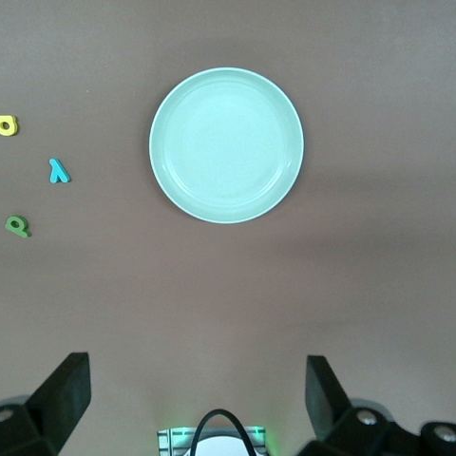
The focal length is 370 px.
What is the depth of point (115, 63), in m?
0.456
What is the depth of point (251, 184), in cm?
51.0
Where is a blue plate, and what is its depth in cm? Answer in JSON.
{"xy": [226, 138], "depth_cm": 48.8}
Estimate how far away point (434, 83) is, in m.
0.479
